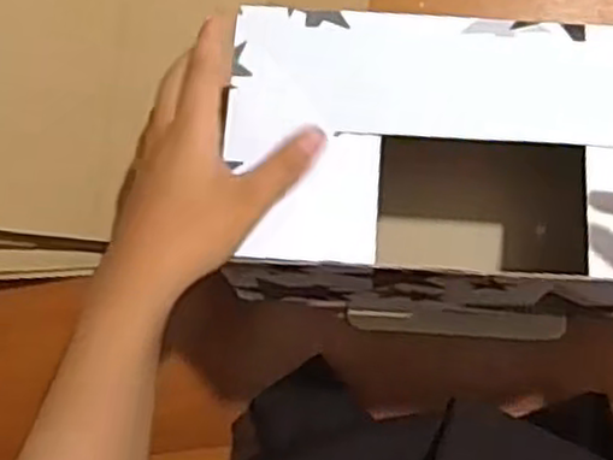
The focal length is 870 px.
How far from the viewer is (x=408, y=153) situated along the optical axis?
537mm

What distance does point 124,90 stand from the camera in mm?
592

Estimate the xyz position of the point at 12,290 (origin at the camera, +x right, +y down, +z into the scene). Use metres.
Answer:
(-0.190, 0.038, 0.585)

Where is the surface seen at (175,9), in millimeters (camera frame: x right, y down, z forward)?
(-89, -152, 594)

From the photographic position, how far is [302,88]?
48.1 cm

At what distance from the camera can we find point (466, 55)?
0.477 meters

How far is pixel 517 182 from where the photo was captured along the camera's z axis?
55.9 centimetres

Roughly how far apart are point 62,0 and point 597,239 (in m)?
0.370

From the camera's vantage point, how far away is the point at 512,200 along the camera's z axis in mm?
559

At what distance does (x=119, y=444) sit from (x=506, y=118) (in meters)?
0.257

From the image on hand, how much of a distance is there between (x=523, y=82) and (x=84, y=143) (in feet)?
0.952

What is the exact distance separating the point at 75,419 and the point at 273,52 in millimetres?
216

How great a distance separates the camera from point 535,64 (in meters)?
0.471

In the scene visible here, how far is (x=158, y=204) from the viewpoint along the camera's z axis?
420 mm

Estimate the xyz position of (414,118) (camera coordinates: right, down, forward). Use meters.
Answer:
(0.060, -0.061, 0.474)

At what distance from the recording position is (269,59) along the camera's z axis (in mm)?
482
